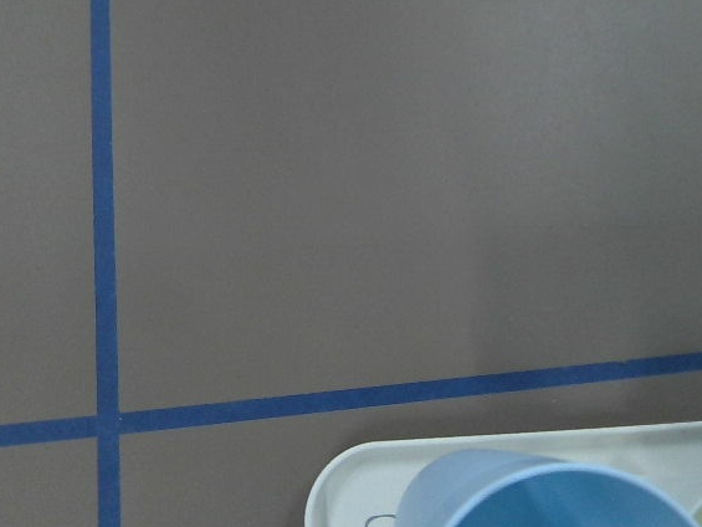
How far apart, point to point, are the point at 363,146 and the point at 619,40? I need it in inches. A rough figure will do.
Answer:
7 inches.
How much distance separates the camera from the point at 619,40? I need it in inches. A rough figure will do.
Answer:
14 inches.
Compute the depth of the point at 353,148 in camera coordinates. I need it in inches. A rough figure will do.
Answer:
13 inches.
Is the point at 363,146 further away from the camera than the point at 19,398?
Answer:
Yes.
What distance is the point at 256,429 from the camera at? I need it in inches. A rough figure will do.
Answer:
11 inches.
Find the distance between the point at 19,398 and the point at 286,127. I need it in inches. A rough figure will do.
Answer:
7 inches.
